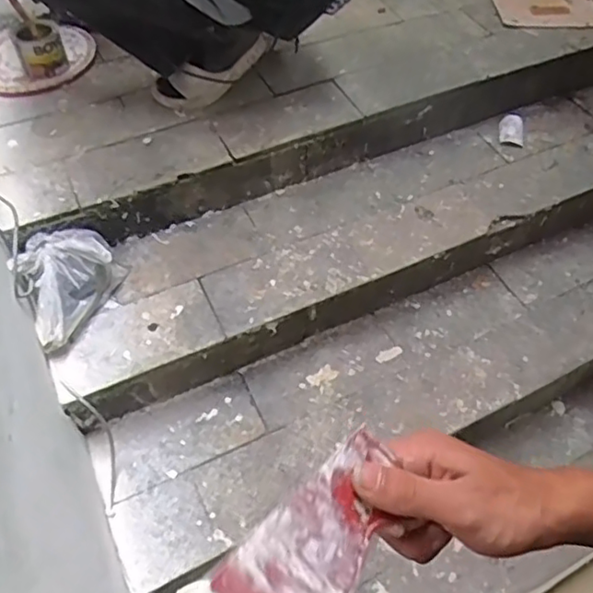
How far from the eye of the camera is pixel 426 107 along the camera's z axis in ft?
4.420

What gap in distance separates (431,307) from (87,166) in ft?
2.482

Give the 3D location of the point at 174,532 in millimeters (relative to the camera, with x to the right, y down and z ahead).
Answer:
(-197, 385, 1070)

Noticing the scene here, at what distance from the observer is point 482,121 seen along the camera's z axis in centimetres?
142.6

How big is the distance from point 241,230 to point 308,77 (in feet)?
1.249

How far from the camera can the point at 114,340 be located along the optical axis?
1.130m

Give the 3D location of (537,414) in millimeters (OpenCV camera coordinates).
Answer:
(528, 258, 1338)

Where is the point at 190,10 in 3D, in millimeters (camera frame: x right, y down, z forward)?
(-182, -491, 1041)

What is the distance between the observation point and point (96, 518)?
101.2 cm

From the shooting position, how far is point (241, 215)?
1306 millimetres

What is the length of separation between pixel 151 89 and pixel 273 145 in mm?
309

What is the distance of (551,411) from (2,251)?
114.0cm

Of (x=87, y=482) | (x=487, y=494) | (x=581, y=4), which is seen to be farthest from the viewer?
(x=581, y=4)

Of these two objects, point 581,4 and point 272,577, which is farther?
point 581,4

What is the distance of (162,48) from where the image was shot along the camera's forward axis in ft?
3.902

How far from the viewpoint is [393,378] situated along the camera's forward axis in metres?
1.230

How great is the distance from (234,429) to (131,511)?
0.215m

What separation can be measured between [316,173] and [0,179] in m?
0.624

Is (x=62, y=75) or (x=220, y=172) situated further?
(x=62, y=75)

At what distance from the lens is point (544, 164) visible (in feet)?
4.486

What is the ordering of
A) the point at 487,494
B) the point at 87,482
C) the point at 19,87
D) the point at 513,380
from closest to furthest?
the point at 487,494, the point at 87,482, the point at 513,380, the point at 19,87

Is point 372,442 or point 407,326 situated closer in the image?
point 372,442

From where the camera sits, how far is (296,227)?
50.20 inches
